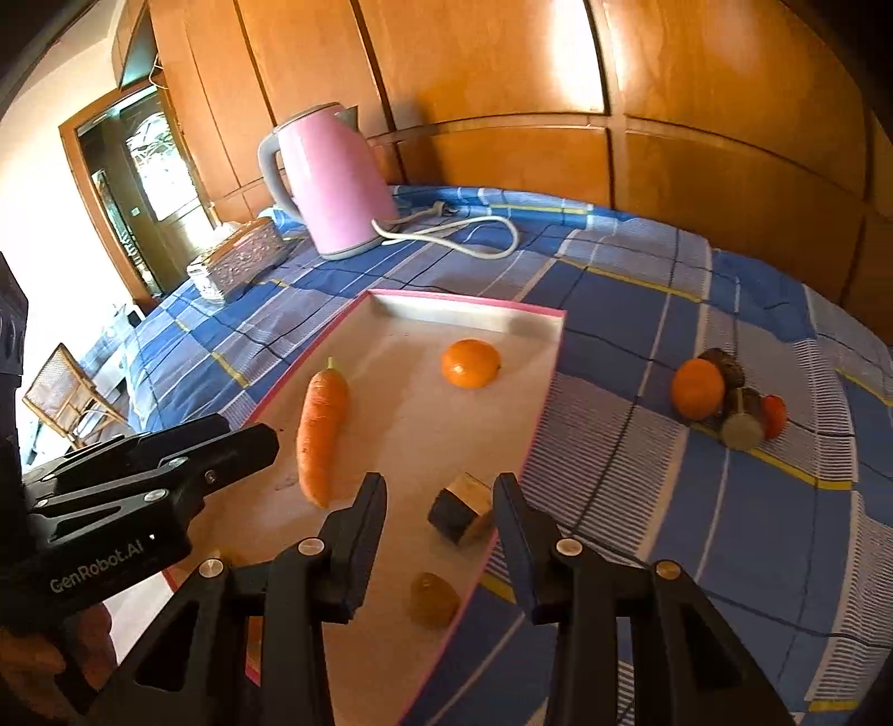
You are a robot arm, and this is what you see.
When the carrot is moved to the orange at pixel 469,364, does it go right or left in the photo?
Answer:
right
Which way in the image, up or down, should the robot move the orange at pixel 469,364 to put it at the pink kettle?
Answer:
up
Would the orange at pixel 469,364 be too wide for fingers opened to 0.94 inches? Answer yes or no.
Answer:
yes
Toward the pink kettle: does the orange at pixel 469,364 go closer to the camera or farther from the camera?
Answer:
farther
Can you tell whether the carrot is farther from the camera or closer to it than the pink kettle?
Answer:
closer
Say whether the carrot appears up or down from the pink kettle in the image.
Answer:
down
